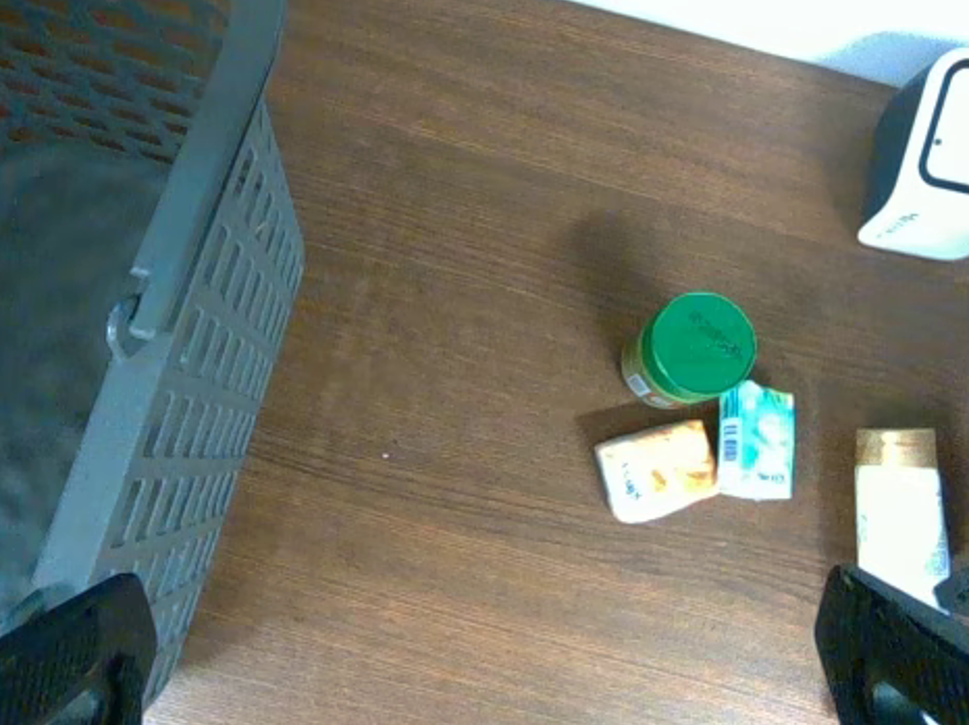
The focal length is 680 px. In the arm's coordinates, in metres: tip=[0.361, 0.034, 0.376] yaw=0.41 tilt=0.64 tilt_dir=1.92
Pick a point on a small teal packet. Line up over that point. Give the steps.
Small teal packet: at (753, 472)
Where the gripper would land: (462, 518)
Error right in the picture ~ 0.195 m
Error up in the picture ~ 0.033 m
Picture right, in the arm's axes = (cos(yaw), sin(yaw)) = (cos(0.41), sin(0.41)) = (0.917, 0.399)
Picture up, in the arm's axes = (-sin(yaw), cos(yaw)) = (-0.399, 0.917)
Move = error right * picture right + error up * picture up = 0.195 * (0.917, 0.399) + 0.033 * (-0.399, 0.917) = (0.166, 0.108) m
New position = tip + move = (0.361, 0.034) + (0.166, 0.108) = (0.527, 0.142) m
Length of the move = sqrt(0.166**2 + 0.108**2) = 0.198 m
Already lined up (within 0.02 m)? 0.198 >= 0.02, so no
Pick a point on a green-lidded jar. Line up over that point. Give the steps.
Green-lidded jar: at (689, 356)
Where the gripper would land: (462, 518)
Error right in the picture ~ 0.139 m
Error up in the picture ~ 0.103 m
Picture right, in the arm's axes = (cos(yaw), sin(yaw)) = (cos(0.41), sin(0.41)) = (0.917, 0.399)
Picture up, in the arm's axes = (-sin(yaw), cos(yaw)) = (-0.399, 0.917)
Move = error right * picture right + error up * picture up = 0.139 * (0.917, 0.399) + 0.103 * (-0.399, 0.917) = (0.086, 0.150) m
New position = tip + move = (0.361, 0.034) + (0.086, 0.150) = (0.447, 0.184) m
Length of the move = sqrt(0.086**2 + 0.150**2) = 0.173 m
Already lined up (within 0.02 m)? 0.173 >= 0.02, so no
